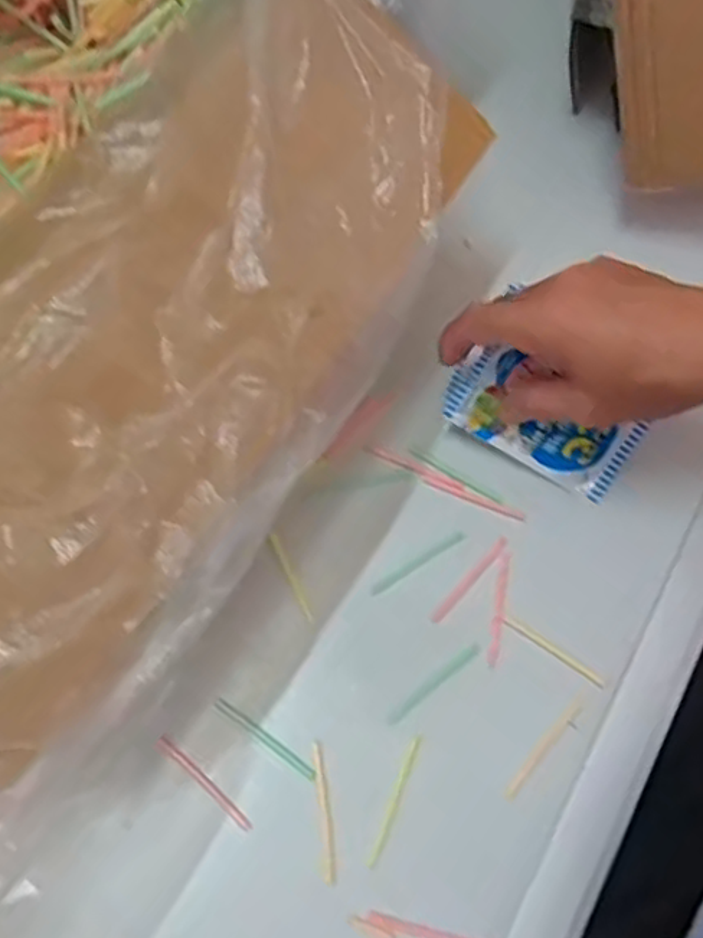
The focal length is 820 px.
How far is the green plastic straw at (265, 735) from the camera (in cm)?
41.1
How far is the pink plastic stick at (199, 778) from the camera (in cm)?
40.1
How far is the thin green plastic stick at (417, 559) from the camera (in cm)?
45.8
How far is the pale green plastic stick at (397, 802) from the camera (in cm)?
40.4
